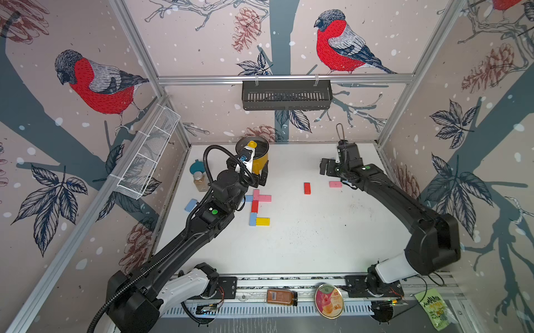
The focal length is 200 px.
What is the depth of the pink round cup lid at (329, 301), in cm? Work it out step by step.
True size: about 10.2 cm
Opposite edges: (314, 301), (344, 301)
Apparent size = 344 - 314 = 30 px
Depth = focal length * true size / apparent size = 200 * 10.2 / 30 = 68.0 cm
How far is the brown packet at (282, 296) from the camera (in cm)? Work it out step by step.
True size: about 10.7 cm
Opposite edges: (266, 295), (298, 298)
Apparent size = sqrt((298 - 266)^2 + (298 - 295)^2) = 32 px
Depth = focal length * true size / apparent size = 200 * 10.7 / 32 = 66.9 cm
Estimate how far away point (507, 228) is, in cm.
56.6
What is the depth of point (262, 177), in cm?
65.2
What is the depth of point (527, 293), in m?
0.537
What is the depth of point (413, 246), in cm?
45.9
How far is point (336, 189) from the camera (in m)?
1.019
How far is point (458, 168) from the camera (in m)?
0.708
